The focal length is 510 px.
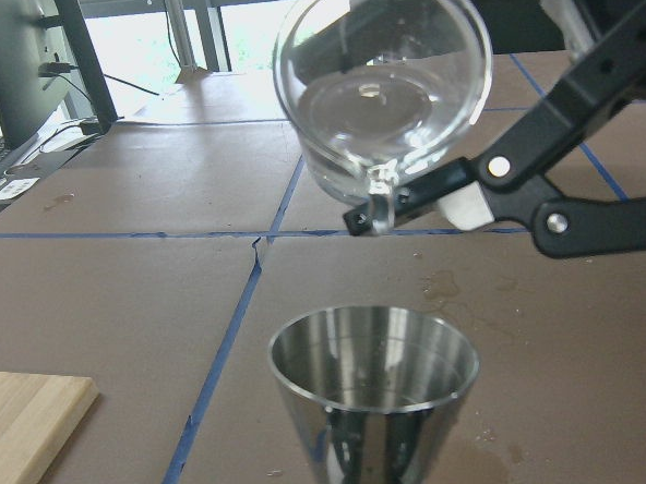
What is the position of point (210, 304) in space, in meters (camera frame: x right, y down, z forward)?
(-0.108, 0.060, 0.484)

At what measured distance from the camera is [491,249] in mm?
517

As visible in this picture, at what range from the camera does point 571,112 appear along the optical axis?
0.120 metres

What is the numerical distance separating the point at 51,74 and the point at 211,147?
412 millimetres

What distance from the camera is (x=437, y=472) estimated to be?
315 mm

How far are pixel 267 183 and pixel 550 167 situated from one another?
59.5 centimetres

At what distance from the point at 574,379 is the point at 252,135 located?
2.164 feet

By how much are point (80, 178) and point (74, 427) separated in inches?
20.30

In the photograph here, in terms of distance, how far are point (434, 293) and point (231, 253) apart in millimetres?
226

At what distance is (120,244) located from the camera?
1.963ft

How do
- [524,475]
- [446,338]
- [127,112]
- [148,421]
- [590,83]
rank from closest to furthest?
[590,83] → [446,338] → [524,475] → [148,421] → [127,112]

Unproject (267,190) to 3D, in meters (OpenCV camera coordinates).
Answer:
(-0.075, -0.070, 0.689)

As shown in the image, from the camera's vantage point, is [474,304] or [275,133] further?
[275,133]

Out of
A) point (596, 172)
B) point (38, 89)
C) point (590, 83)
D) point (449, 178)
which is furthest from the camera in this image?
point (38, 89)

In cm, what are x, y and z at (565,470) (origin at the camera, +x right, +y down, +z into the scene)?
(14.9, 14.0, 30.7)

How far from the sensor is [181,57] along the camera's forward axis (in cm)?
126.2

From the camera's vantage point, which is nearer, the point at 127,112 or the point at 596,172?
the point at 596,172

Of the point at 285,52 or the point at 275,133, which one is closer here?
the point at 285,52

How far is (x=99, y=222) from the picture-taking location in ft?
2.132

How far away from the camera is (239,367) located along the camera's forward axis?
1.338 feet

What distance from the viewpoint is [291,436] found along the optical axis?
13.68 inches

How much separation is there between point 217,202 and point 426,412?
1.753ft

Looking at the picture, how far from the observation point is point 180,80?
49.15 inches
